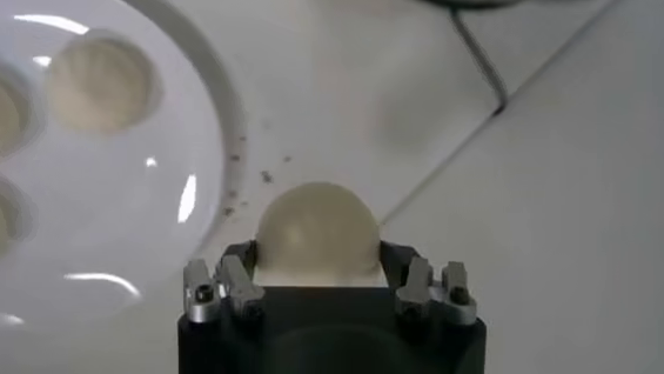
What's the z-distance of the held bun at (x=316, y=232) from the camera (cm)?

23 cm.

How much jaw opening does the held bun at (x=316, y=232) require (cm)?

7 cm.

